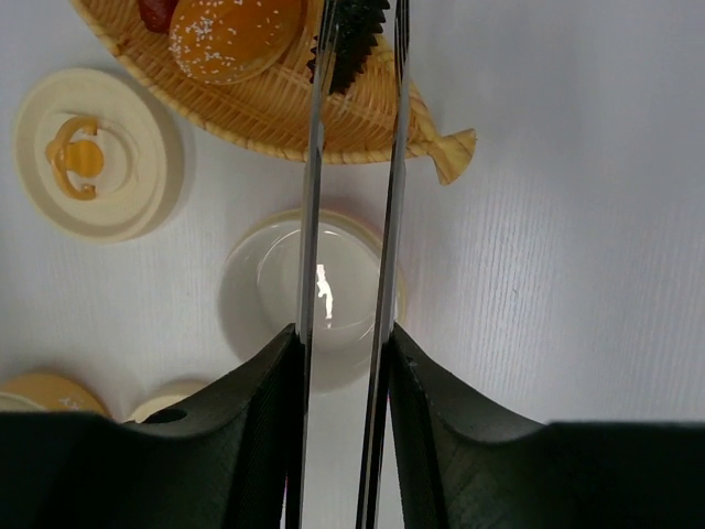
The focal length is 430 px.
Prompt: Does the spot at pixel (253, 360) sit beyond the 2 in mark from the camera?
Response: Yes

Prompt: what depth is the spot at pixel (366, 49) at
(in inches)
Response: About 9.0 in.

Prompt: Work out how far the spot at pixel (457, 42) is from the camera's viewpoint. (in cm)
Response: 25.9 cm.

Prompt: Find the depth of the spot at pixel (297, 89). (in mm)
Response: Maybe 271 mm.

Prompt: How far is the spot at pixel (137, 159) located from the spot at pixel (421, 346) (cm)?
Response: roughly 23.2 cm

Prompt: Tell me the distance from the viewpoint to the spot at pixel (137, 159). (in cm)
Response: Roughly 28.6 cm.

